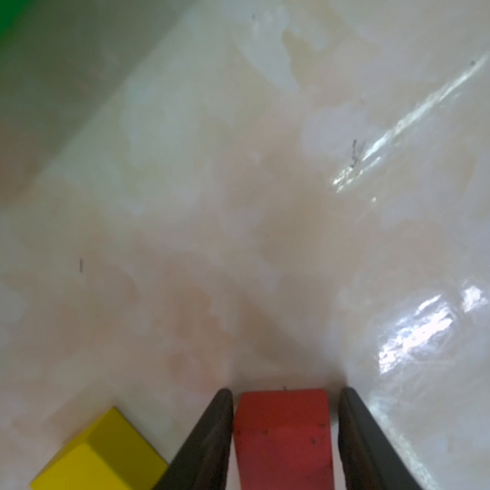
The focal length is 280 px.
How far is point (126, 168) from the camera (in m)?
0.085
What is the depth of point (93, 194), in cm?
8.7
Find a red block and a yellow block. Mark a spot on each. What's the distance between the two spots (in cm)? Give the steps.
Red block: at (282, 441), depth ~ 8.4 cm
Yellow block: at (107, 464), depth ~ 9.0 cm
Gap across the image ~ 5.8 cm
Depth gap = 9.0 - 8.4 = 0.6 cm
Straight-line distance = sqrt(gap across the image**2 + depth gap**2) = sqrt(5.8**2 + 0.6**2) = 5.8 cm
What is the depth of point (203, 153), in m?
0.083
